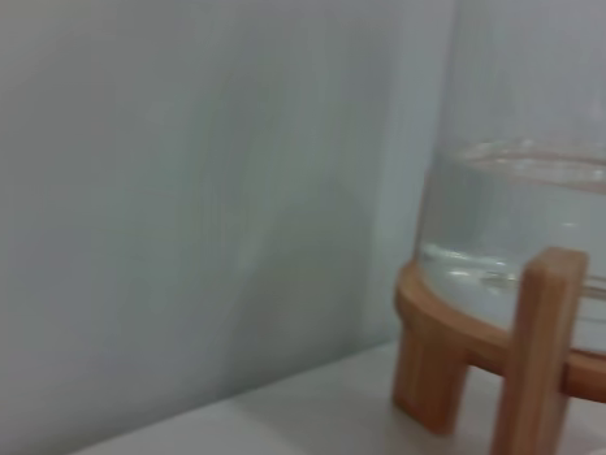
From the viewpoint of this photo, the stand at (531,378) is 26.9 centimeters away.
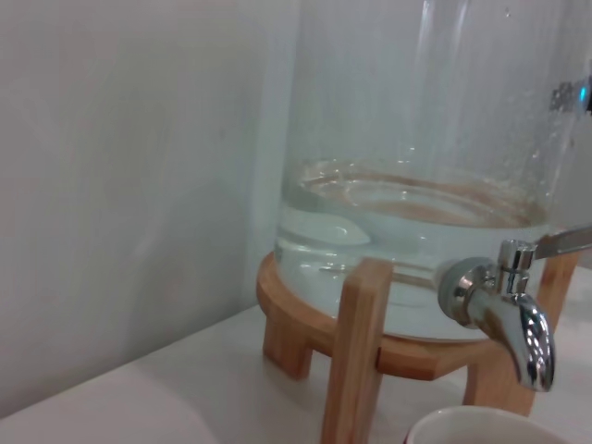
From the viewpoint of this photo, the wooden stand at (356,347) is 23.5 centimeters away.
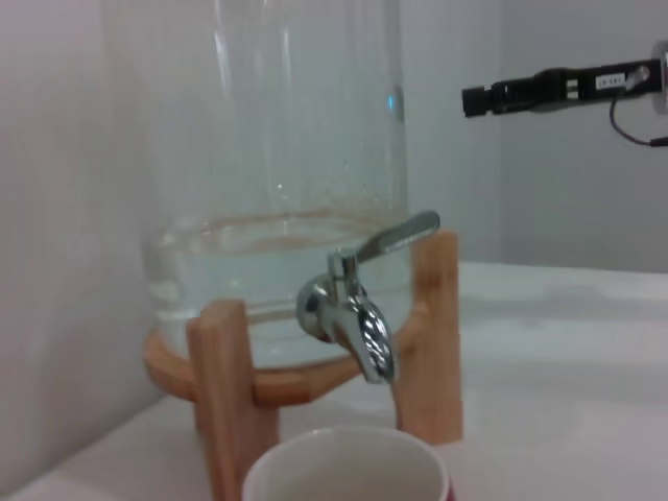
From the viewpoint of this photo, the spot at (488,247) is 103.2 centimeters away.
